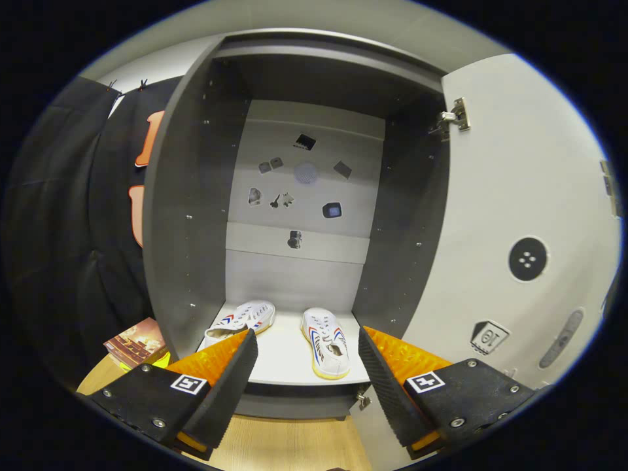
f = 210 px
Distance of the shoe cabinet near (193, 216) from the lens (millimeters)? 291 millimeters
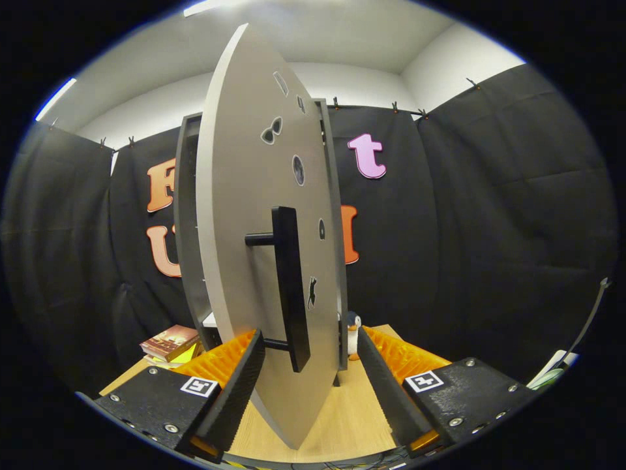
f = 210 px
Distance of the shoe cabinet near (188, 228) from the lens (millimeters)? 464 millimeters
